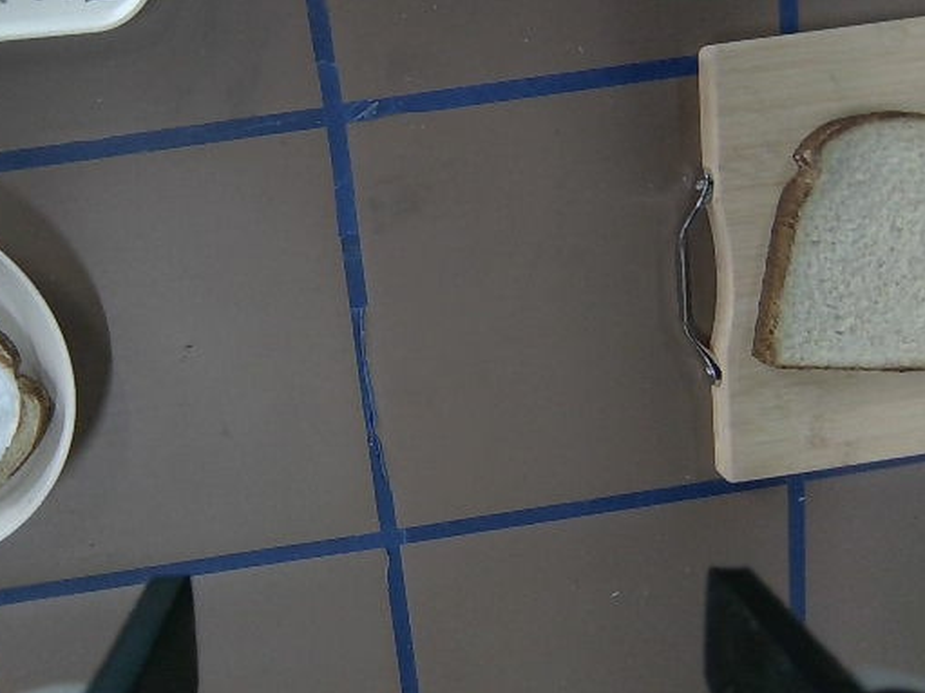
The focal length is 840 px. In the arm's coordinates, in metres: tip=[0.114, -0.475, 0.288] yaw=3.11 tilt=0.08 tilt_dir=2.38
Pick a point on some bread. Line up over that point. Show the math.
Bread: at (858, 288)
Spot straight below the gripper: (373, 308)
Gap right in the image ≈ 0.252 m
Gap up in the image ≈ 0.007 m
Image right, in the arm's axes = (cos(yaw), sin(yaw)) = (cos(3.11), sin(3.11)) = (-1.000, 0.032)
Image up, in the arm's axes = (-sin(yaw), cos(yaw)) = (-0.032, -1.000)
Move = gap right × image right + gap up × image up = 0.252 × (-1.000, 0.032) + 0.007 × (-0.032, -1.000) = (-0.252, 0.001) m
New position = tip + move = (0.114, -0.475) + (-0.252, 0.001) = (-0.138, -0.474) m
Length of the move = √((-0.252)² + 0.001²) = 0.252 m
Lined up to begin with (within 0.02 m)? 0.252 ≥ 0.02, so no
